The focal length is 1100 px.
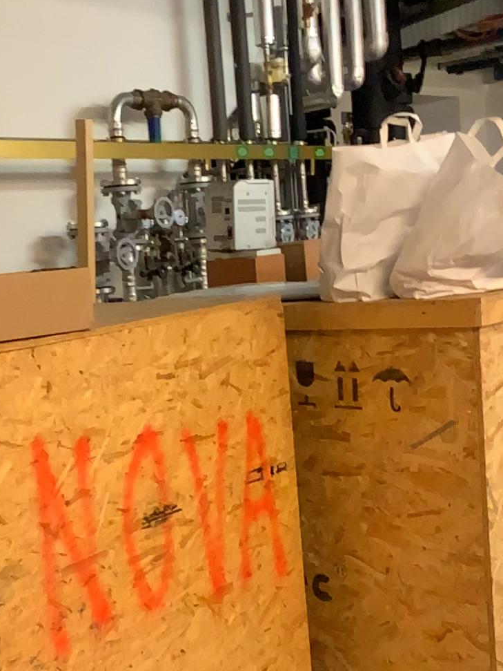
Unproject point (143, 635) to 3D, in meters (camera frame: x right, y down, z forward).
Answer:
(-0.23, 0.62, 2.25)

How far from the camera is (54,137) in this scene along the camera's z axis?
4.32m

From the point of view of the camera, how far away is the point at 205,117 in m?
4.90

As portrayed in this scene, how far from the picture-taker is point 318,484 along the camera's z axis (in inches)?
112

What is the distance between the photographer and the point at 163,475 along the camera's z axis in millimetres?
2321

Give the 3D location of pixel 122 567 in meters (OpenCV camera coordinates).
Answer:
(-0.26, 0.47, 2.20)

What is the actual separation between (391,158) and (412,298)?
13.2 inches

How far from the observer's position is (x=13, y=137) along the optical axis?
4.14 m

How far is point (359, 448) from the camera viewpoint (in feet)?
9.14

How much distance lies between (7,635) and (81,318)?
0.61 meters

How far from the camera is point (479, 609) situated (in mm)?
2629

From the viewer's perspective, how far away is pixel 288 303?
2749 millimetres

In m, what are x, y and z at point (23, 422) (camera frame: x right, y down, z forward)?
(-0.41, 0.16, 1.96)

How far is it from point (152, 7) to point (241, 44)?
0.42 metres

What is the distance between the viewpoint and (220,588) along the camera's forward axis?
98.0 inches
